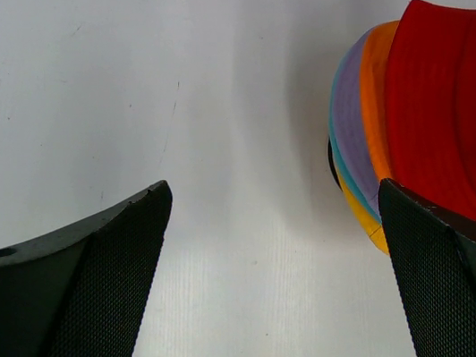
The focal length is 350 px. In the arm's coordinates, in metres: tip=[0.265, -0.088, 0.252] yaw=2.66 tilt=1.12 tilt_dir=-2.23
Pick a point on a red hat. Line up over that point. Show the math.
Red hat: pixel (472, 89)
Spot straight below the gripper: (199, 207)
Error right in the image ≈ 0.151 m
Error up in the image ≈ 0.071 m
Image right, in the arm's axes = (cos(yaw), sin(yaw)) = (cos(2.66), sin(2.66)) = (-0.886, 0.463)
Image up, in the arm's axes = (-sin(yaw), cos(yaw)) = (-0.463, -0.886)
Move = error right × image right + error up × image up = 0.151 × (-0.886, 0.463) + 0.071 × (-0.463, -0.886) = (-0.167, 0.007) m
Goal = tip + move = (0.265, -0.088) + (-0.167, 0.007) = (0.098, -0.081) m
Distance to move = √((-0.167)² + 0.007²) = 0.167 m
Lined up already (within 0.02 m)? 0.167 ≥ 0.02, so no
